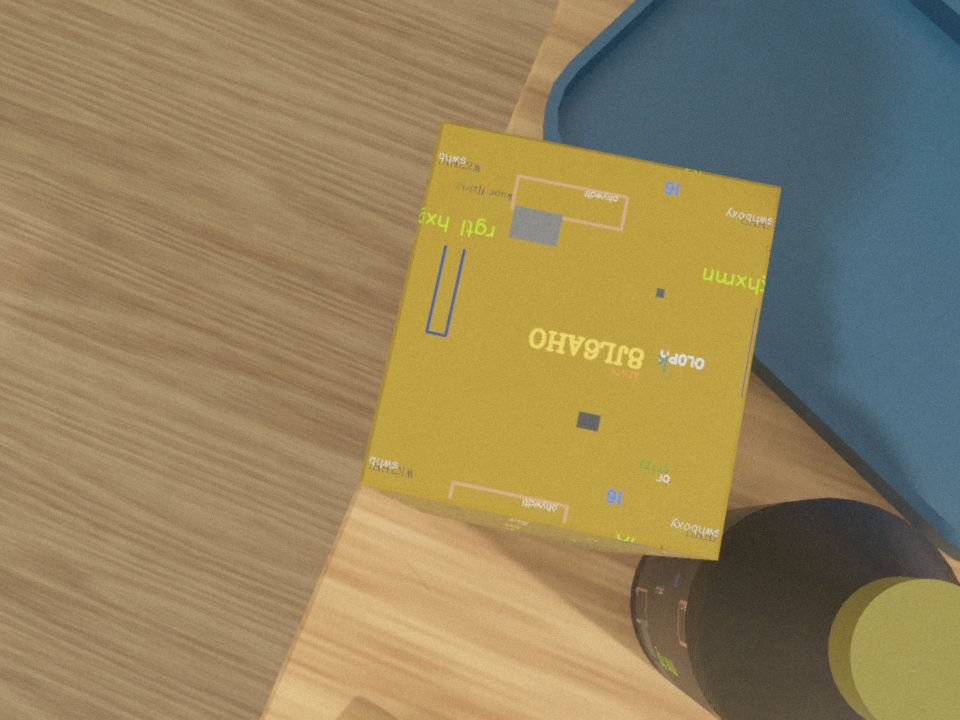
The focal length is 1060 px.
1. Which has the larger depth value, point (905,368) or the box @ (573,345)?
A: the box @ (573,345) B: point (905,368)
B
2. Where along the depth axis is the bottle @ (807,617), counting from the camera?
A: 326 millimeters B: 153 millimeters C: 224 millimeters D: 105 millimeters
C
3. At what distance from the camera does point (524,68) appear?
A: 1185 millimeters B: 2078 millimeters C: 386 millimeters D: 676 millimeters
A
4. Checking: how far is point (199,297) from my camera right now?
A: 2283 millimeters B: 1144 millimeters
B
5. What is the depth value of point (199,0)?
A: 2597 millimeters B: 5608 millimeters C: 1203 millimeters D: 12109 millimeters
C
6. what depth is point (451,61) at
A: 1187 millimeters B: 1716 millimeters
A
7. Give me the range from the camera to point (522,397).
A: 110 millimeters B: 191 millimeters
B
8. I'd like the distance from the camera to point (456,151).
A: 98 millimeters B: 140 millimeters C: 199 millimeters D: 69 millimeters
C
